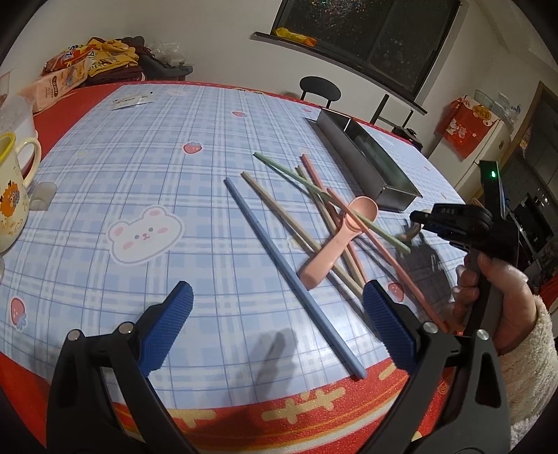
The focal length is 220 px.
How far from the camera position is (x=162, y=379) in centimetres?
9.0

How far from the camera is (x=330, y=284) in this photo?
0.579 ft

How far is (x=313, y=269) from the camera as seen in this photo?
165 millimetres

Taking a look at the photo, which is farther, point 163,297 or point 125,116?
point 125,116

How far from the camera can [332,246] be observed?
7.07 inches

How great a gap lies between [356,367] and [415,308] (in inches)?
4.28

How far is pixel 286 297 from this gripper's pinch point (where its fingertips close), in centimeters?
3.3

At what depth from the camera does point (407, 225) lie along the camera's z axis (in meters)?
0.285

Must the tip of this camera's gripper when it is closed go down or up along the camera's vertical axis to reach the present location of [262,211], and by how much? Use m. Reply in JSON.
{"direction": "up", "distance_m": 0.047}

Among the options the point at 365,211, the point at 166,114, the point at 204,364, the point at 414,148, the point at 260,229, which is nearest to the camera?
the point at 204,364

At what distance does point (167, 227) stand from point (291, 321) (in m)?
0.123

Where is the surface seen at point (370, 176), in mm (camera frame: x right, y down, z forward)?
(131, -68, 283)

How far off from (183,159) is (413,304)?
0.306 meters

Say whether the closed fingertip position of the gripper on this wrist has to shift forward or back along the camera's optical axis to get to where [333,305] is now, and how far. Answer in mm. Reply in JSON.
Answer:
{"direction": "forward", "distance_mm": 33}

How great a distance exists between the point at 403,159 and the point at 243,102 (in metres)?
0.449

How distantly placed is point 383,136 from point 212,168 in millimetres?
613

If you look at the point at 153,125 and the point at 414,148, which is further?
the point at 414,148

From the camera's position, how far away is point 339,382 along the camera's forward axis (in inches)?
4.71

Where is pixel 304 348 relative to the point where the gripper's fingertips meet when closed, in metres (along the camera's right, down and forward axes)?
(0.018, 0.053, 0.002)

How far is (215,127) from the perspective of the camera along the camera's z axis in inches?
11.68

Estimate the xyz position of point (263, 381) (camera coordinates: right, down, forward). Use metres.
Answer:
(-0.010, 0.100, 0.110)

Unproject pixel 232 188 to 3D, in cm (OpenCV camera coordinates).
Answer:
(-4.7, -3.6, 21.3)

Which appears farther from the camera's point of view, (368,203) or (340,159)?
(340,159)

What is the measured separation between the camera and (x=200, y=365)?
0.344 feet

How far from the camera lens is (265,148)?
29.3 cm

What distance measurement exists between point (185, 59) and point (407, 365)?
1.154 m

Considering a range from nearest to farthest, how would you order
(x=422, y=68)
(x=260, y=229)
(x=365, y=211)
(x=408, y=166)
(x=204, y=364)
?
(x=204, y=364) < (x=260, y=229) < (x=365, y=211) < (x=408, y=166) < (x=422, y=68)
